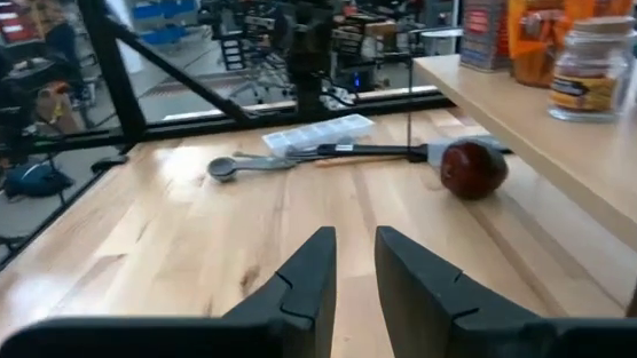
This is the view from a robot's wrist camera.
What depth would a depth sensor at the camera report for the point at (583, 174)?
17.6 cm
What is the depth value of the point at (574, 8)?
27.3 cm
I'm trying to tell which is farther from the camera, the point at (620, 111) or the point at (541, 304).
The point at (541, 304)
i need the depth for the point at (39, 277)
39.2 cm
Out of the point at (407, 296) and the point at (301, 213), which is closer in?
The point at (407, 296)
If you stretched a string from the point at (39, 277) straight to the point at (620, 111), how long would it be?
53.3 cm
